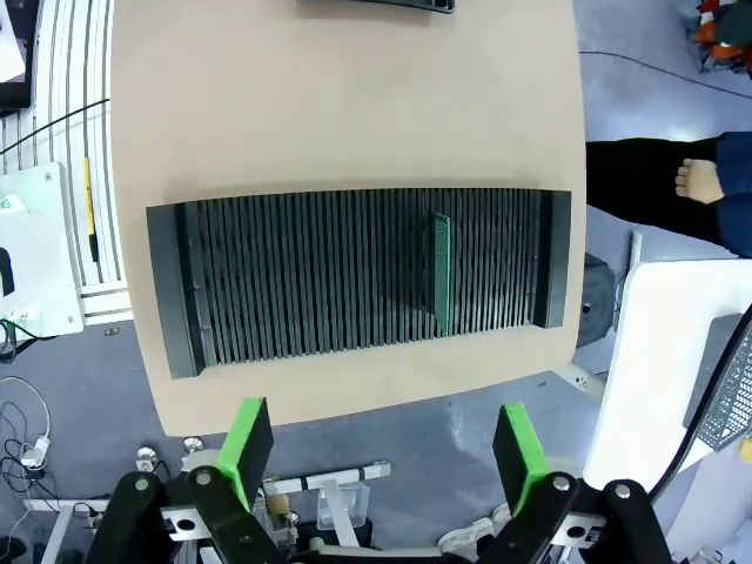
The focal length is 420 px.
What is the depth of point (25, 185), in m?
0.43
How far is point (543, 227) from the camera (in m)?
0.49
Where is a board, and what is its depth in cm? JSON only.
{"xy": [442, 270], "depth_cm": 44.1}
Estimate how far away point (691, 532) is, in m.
2.92
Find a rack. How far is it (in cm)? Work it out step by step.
Pixel: (316, 275)
Opposite edges: (355, 191), (376, 346)
Apparent size = √((376 − 355)² + (346 − 191)²) = 156 px
Actual size ≈ 17.5 cm
Distance from the camera = focal length × actual size / apparent size = 420 × 17.5 / 156 = 47.1 cm
